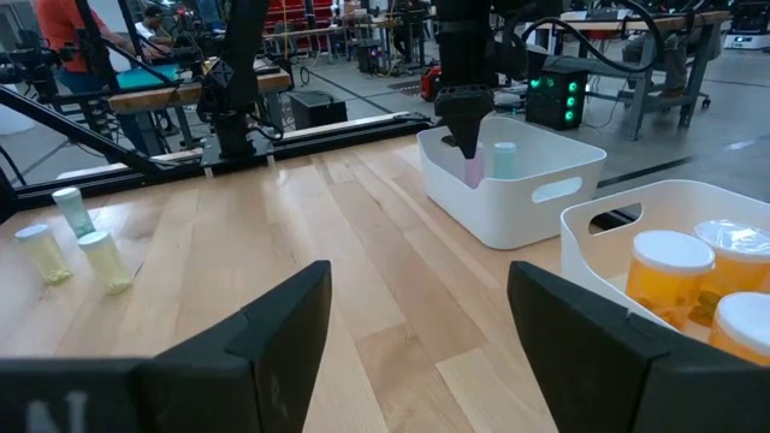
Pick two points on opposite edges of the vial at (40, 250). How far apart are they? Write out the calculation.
Real span ≈ 6.7 cm
Edges: (29, 226), (57, 283)
Apparent span = √((57 − 29)² + (283 − 226)²) = 64 px
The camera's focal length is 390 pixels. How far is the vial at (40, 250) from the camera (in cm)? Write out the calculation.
Depth = focal length × real span ÷ apparent span = 390 × 6.7 ÷ 64 = 40.8 cm
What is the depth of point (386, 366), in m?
0.28
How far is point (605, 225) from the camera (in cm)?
41.1
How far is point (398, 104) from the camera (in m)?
3.21
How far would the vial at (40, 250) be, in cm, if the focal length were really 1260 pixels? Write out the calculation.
Depth = focal length × real span ÷ apparent span = 1260 × 6.7 ÷ 64 = 131.9 cm
